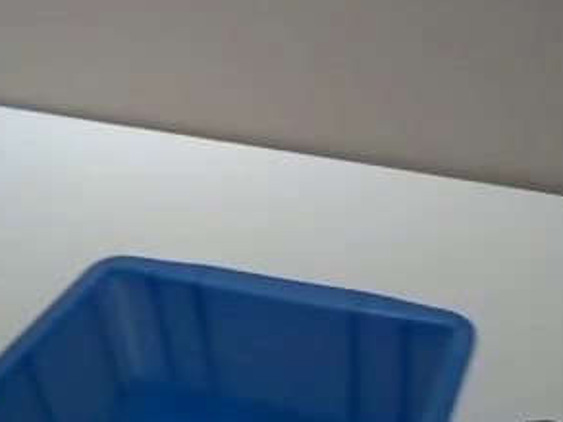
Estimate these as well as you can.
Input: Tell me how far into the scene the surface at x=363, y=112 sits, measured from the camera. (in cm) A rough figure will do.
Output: Somewhere near 56 centimeters.
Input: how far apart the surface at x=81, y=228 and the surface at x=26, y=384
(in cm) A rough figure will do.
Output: Around 22 centimeters, point to point.
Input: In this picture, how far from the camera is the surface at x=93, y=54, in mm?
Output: Close to 642 millimeters.
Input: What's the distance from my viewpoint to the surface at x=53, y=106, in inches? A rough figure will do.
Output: Roughly 27 inches from the viewpoint.
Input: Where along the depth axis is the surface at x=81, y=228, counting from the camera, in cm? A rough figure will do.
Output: Depth: 52 centimeters.
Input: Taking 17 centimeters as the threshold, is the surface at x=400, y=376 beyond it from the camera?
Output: Yep
